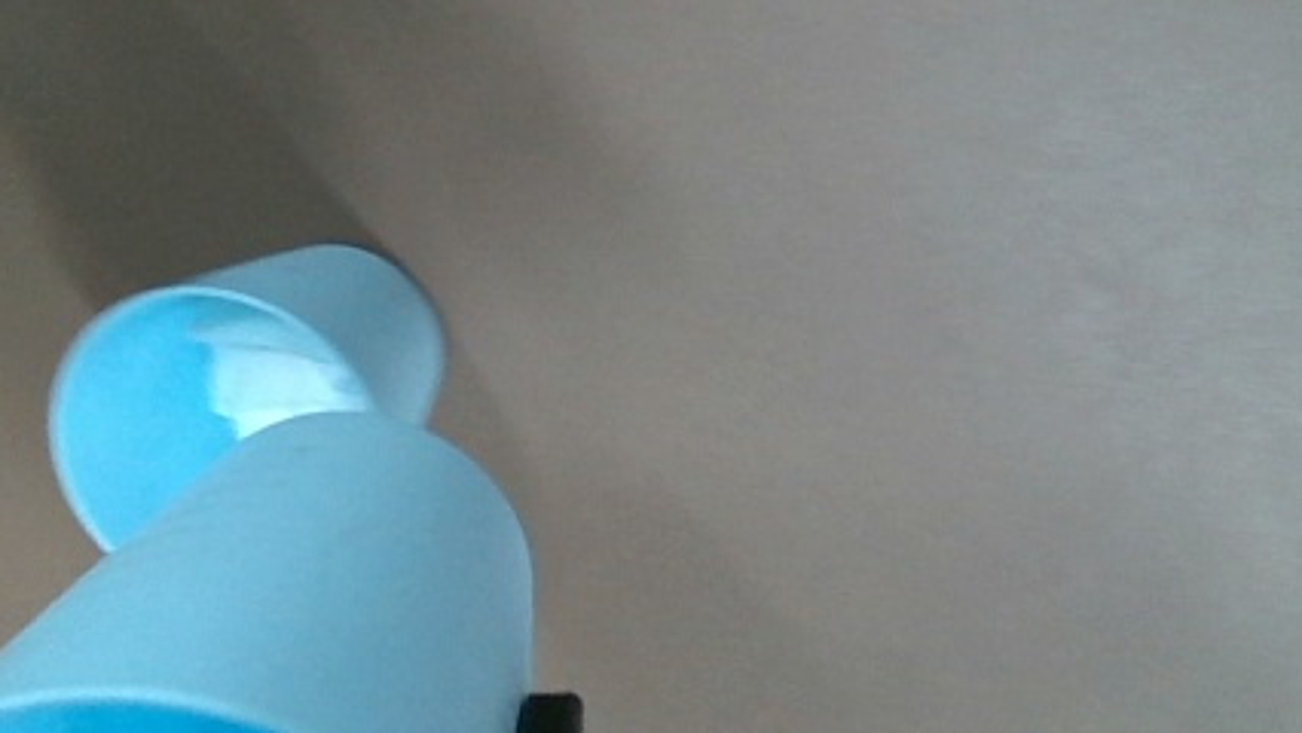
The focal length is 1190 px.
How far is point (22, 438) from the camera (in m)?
0.360
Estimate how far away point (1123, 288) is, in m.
0.296
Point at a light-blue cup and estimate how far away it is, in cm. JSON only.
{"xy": [325, 328], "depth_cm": 26.1}
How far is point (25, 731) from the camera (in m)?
0.168
